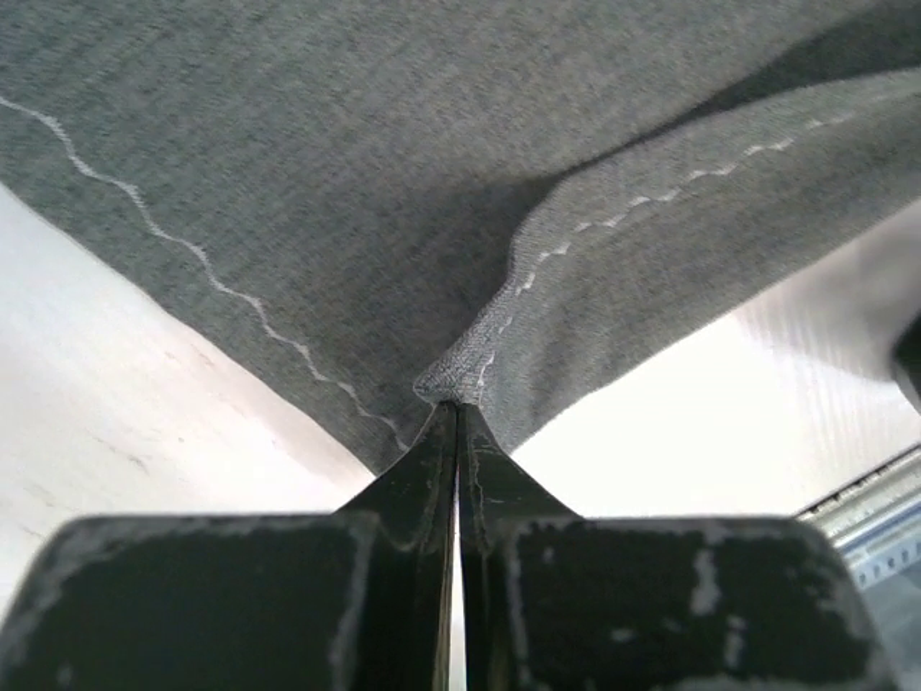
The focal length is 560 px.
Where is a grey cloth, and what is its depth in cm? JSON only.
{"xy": [366, 190], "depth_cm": 17.0}
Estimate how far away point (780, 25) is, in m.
0.177
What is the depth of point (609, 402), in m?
0.244
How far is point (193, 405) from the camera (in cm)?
19.4
